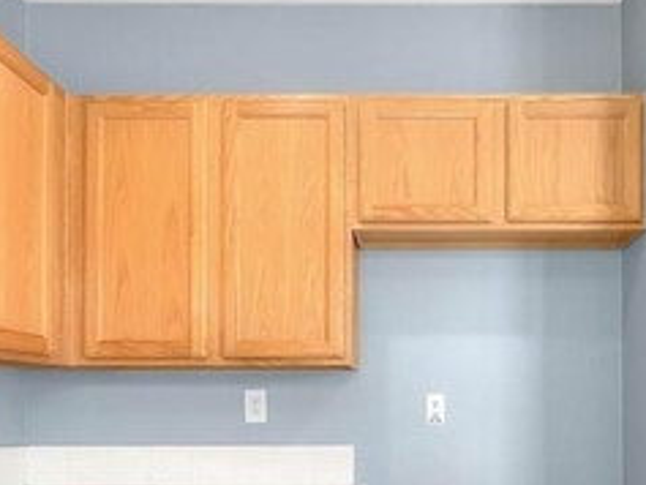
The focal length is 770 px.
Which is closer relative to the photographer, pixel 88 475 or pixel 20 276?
pixel 20 276

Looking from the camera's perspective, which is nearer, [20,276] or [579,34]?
[20,276]

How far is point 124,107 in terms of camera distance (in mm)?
2790

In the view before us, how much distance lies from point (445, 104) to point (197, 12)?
3.48 ft

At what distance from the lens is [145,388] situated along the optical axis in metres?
2.92

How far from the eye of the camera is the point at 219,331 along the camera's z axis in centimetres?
262

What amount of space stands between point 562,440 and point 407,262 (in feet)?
2.91

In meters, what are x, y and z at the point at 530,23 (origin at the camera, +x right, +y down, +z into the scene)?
(0.79, -0.80, 2.97)

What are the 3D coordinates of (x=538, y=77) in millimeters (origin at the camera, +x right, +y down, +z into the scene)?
(819, -598, 2924)

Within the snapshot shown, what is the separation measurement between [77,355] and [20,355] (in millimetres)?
300

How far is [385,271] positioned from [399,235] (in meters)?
0.22

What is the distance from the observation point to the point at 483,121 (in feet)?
8.65

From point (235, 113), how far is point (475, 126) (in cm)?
81

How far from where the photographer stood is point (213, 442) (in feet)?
9.36

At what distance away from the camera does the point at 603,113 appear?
2.57 metres

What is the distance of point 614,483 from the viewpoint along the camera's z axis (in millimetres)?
2642

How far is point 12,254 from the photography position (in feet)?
7.76

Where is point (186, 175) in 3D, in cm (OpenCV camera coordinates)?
(-44, -20, 272)

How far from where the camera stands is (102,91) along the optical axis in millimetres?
3133

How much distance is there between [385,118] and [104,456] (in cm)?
161
